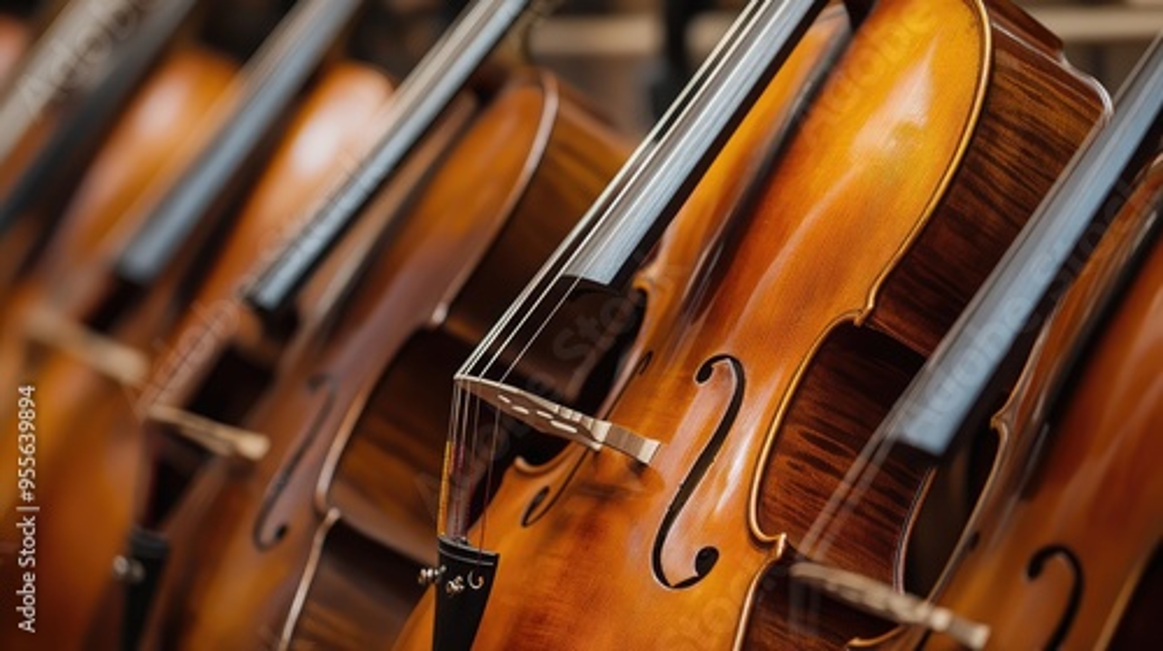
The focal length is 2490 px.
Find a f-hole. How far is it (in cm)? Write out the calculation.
Pixel: (696, 477)
Edge pixels: (673, 587), (729, 356)
Apparent span = √((729 - 673)² + (587 - 356)²) = 238 px
True span ≈ 12.0 cm
Depth = focal length × true span / apparent span = 2490 × 12.0 / 238 = 125.5 cm
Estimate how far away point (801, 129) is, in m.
1.436
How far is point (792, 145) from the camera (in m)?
1.431
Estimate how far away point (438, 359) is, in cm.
164.8
